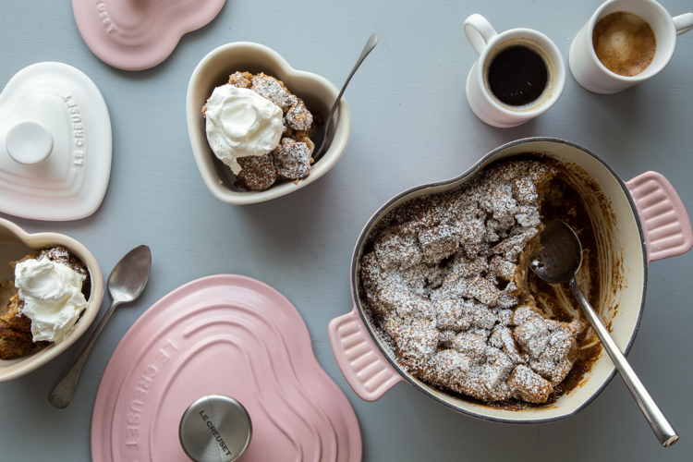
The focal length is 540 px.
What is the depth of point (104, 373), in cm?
39.3
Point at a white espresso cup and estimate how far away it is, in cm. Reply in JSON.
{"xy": [487, 57], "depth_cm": 37.8}
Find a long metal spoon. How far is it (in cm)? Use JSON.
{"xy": [565, 272], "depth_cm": 38.4}
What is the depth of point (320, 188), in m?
0.404
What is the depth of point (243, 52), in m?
0.355
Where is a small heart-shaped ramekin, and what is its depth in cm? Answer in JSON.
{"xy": [293, 82], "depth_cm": 36.5}
